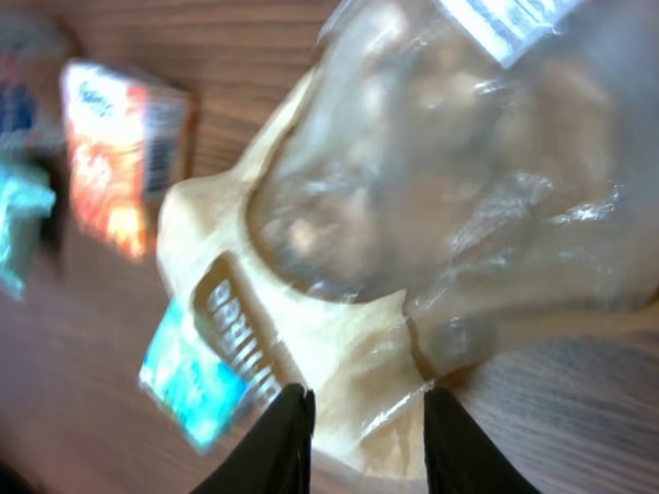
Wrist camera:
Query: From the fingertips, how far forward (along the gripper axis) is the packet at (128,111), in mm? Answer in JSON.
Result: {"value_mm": 111}
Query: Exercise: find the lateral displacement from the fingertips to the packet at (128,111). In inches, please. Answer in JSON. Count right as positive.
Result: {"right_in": -4.0}
